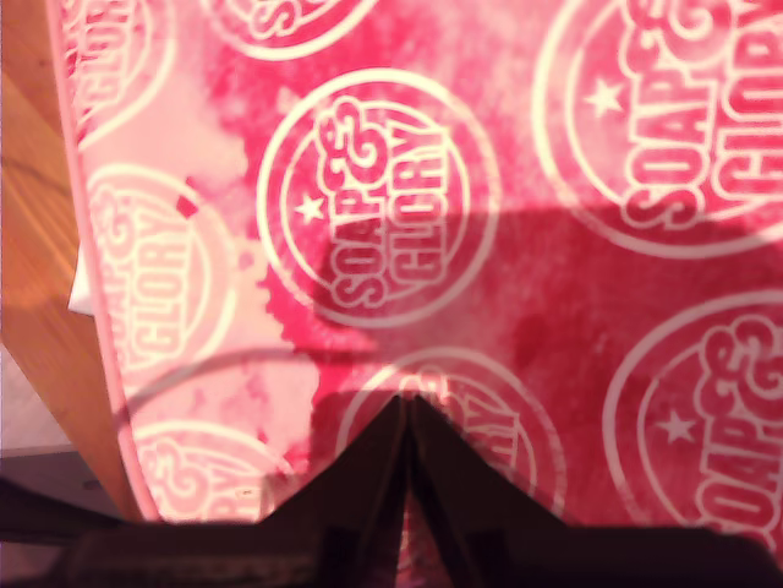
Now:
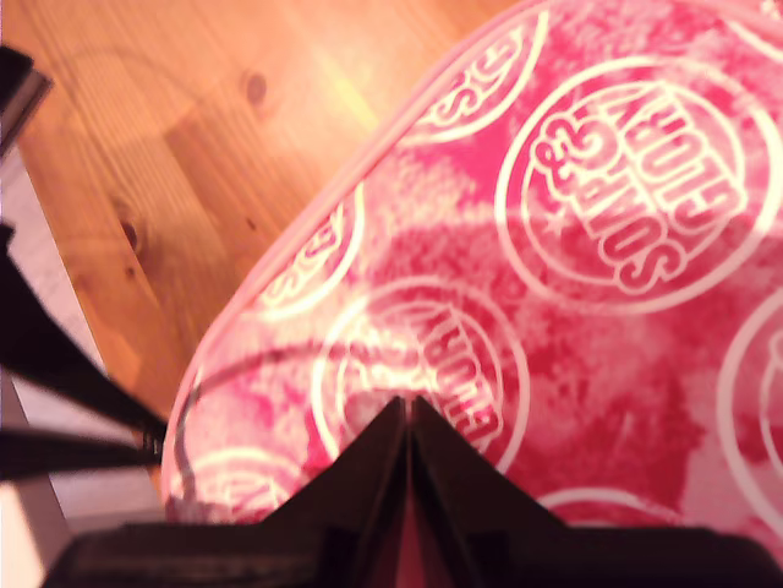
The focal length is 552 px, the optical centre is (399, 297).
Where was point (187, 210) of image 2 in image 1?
out of view
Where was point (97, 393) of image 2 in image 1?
out of view
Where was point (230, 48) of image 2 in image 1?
out of view
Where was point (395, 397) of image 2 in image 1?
moved
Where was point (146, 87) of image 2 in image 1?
out of view
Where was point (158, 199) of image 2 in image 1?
out of view
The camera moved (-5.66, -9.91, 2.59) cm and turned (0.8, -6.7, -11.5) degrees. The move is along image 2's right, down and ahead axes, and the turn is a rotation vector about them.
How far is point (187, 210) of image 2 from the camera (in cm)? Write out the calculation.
In image 1: out of view, so can't triangulate
Estimated depth ≈ 26.6 cm
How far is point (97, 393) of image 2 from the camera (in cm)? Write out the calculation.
In image 1: out of view, so can't triangulate
Estimated depth ≈ 15.3 cm
